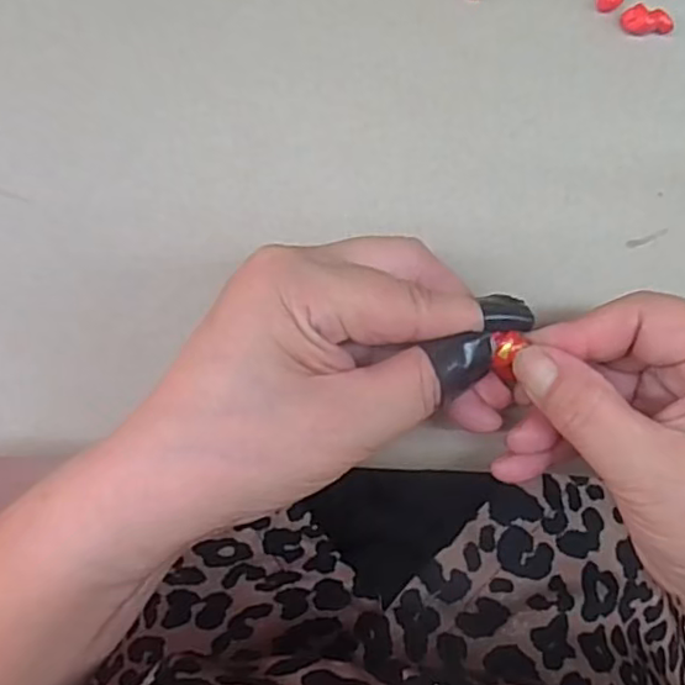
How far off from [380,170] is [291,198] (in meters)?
0.032

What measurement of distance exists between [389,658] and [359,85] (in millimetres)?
231

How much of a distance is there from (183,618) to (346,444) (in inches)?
7.95

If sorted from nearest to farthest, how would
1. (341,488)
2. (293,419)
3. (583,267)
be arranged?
(293,419) → (583,267) → (341,488)

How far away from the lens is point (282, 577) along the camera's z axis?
1.180 feet

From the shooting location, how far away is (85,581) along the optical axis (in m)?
0.216

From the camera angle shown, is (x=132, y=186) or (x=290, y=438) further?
(x=132, y=186)

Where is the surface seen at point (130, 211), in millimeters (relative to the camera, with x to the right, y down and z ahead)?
(-68, -43, 260)

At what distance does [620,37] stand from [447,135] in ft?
0.242

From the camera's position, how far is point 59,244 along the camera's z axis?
0.261 metres

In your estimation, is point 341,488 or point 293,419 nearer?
point 293,419

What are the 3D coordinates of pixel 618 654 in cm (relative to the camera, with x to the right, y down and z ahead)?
(13.8, 15.7, 34.6)

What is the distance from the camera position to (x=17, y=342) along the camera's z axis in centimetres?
26.1

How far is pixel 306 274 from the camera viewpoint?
0.660ft

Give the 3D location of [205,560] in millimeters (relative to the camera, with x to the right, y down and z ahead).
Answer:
(-67, 111, 382)

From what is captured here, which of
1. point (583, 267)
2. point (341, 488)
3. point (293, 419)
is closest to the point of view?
point (293, 419)

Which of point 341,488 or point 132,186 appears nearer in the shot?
point 132,186

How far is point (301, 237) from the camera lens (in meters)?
0.261

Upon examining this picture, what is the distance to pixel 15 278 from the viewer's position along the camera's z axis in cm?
26.2

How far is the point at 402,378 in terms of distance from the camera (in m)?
0.206

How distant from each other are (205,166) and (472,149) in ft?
0.300

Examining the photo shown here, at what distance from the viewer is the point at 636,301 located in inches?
8.45
